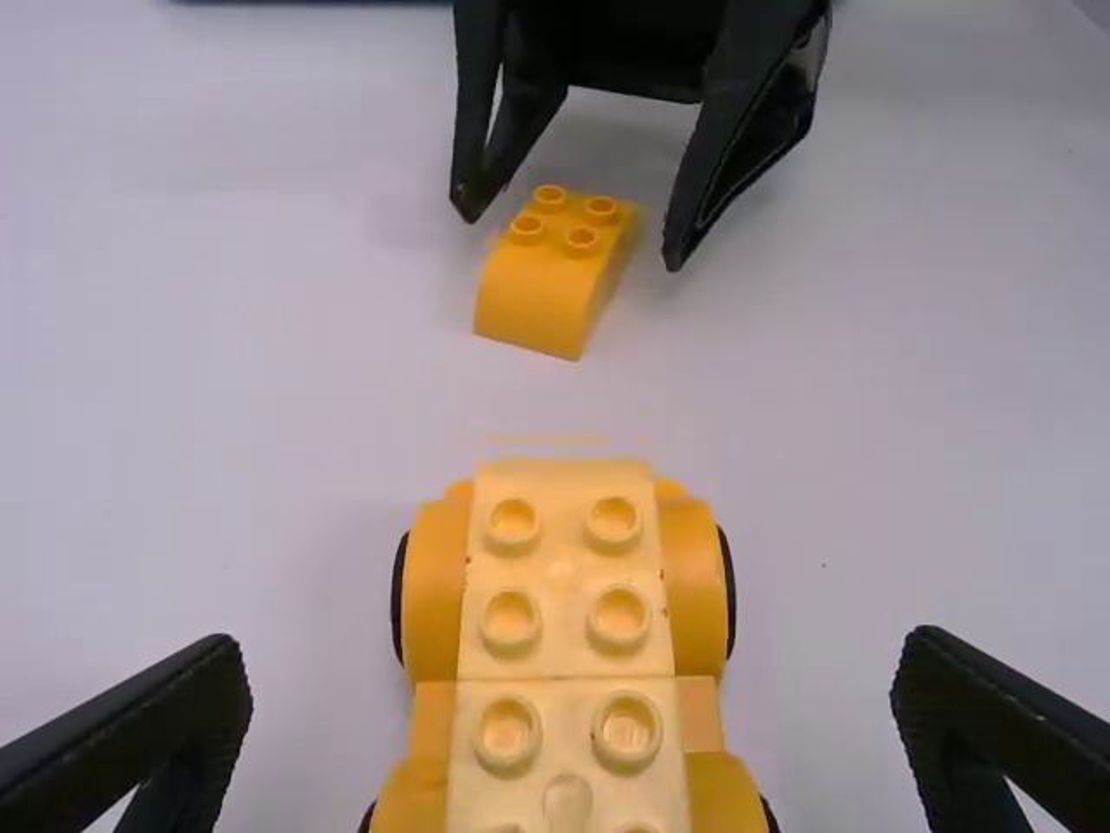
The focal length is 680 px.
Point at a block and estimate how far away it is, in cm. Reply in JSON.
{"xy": [552, 269], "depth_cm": 18.6}
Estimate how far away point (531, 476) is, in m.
0.120
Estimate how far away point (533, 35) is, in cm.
21.3
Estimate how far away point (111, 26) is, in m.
0.333
